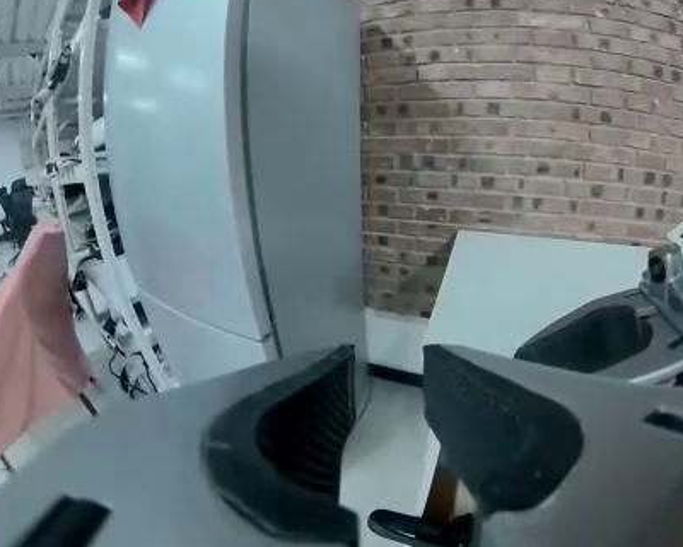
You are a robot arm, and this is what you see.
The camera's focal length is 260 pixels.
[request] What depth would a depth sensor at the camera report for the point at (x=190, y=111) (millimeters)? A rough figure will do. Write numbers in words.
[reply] three hundred thirty-five millimetres
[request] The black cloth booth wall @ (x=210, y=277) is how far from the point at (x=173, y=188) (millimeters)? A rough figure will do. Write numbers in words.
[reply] not in the image
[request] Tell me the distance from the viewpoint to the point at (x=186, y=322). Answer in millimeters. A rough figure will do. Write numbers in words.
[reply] five hundred ninety-five millimetres
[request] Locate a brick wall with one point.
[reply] (x=574, y=43)
